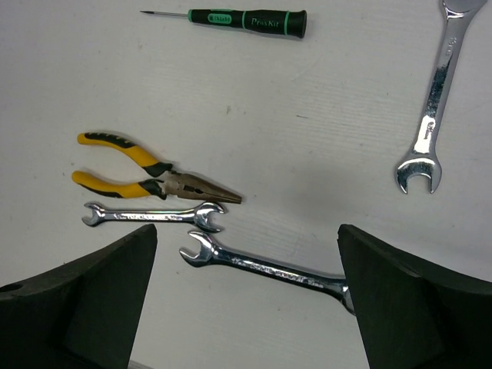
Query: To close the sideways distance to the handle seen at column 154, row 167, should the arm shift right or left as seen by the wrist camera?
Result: left
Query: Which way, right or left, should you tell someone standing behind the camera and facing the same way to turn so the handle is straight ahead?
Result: left
